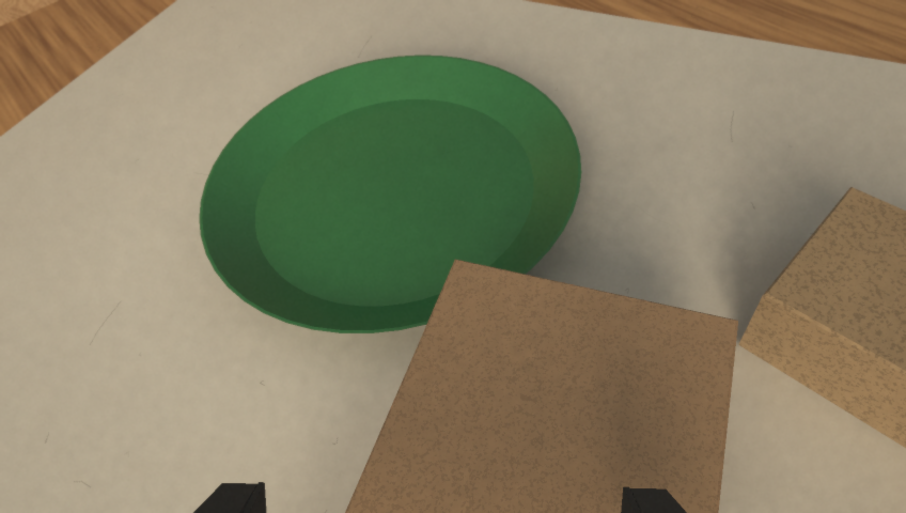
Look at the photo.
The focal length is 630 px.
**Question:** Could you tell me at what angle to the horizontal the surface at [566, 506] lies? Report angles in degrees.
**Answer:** approx. 0 degrees

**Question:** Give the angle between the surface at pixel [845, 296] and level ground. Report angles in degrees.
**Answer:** approx. 0 degrees

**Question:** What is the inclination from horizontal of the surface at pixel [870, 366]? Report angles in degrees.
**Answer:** approx. 90 degrees

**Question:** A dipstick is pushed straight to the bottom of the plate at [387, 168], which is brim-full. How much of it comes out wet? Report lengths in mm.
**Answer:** approx. 13 mm

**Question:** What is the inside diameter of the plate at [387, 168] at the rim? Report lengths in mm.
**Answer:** approx. 170 mm

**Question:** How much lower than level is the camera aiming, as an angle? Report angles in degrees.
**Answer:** approx. 52 degrees

